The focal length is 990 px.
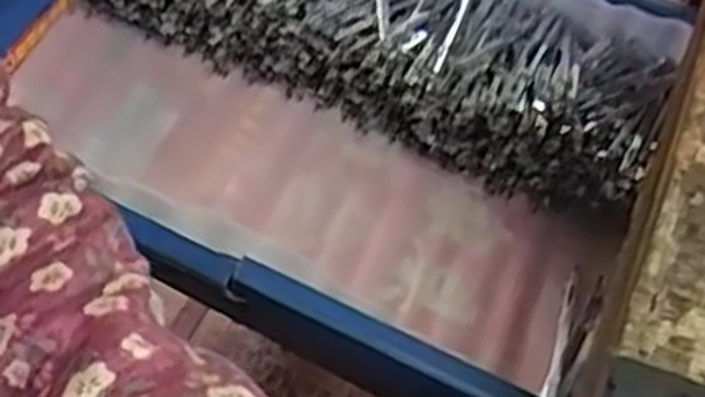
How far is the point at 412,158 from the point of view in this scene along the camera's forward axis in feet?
1.987

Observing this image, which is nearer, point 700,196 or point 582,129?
point 700,196

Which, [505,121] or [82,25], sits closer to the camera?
[505,121]

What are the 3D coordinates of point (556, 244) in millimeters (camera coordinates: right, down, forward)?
(116, 27, 581)

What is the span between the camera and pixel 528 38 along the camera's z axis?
2.015 feet

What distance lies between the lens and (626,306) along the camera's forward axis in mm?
367

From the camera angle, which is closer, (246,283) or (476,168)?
(246,283)

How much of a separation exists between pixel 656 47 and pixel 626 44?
0.70 inches

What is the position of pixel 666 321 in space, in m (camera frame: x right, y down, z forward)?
(0.112, 0.044, 0.364)

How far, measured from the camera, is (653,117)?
584 millimetres

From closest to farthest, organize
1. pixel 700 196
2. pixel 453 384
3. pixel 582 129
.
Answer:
pixel 700 196
pixel 453 384
pixel 582 129

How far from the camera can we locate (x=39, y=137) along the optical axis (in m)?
0.311

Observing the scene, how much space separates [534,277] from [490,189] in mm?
63

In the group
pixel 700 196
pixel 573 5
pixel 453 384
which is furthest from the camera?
pixel 573 5

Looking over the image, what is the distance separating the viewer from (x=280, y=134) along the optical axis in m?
0.613

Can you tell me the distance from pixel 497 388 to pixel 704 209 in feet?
0.399

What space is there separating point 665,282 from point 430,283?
199 mm

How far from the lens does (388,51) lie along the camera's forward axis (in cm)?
58.7

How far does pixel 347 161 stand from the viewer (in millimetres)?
603

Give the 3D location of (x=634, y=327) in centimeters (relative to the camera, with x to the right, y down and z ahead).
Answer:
(9.9, 4.6, 35.9)

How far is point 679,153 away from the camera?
409mm

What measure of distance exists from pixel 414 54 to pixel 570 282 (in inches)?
6.24

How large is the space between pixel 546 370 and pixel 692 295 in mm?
168
